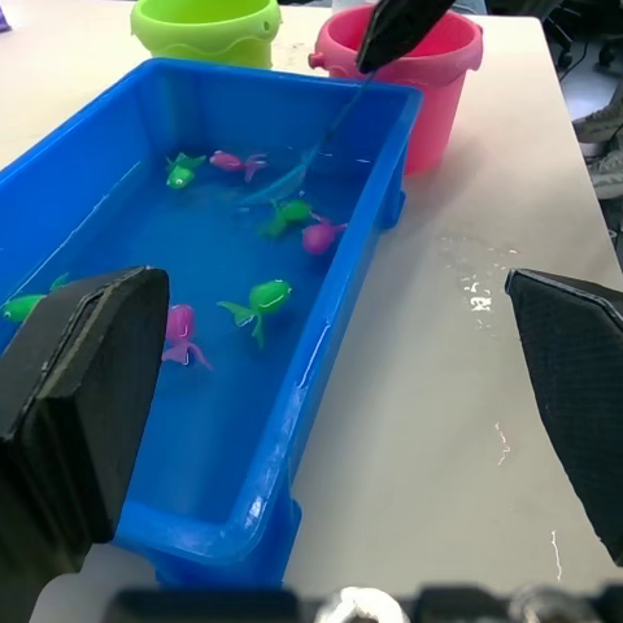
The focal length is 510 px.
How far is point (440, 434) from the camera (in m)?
0.231
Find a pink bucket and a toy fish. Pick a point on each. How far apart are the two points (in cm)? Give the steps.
Pink bucket: at (436, 65), depth: about 30.9 cm
Toy fish: at (266, 297), depth: about 26.1 cm
Difference across the image: about 17.5 cm
Depth difference = 30.9 - 26.1 = 4.8 cm
Straight-line distance = sqrt(difference across the image^2 + depth difference^2) = sqrt(17.5^2 + 4.8^2) = 18.1 cm
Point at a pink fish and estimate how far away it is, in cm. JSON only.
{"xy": [179, 330], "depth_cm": 25.3}
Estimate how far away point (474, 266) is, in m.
0.315
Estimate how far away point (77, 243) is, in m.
0.312
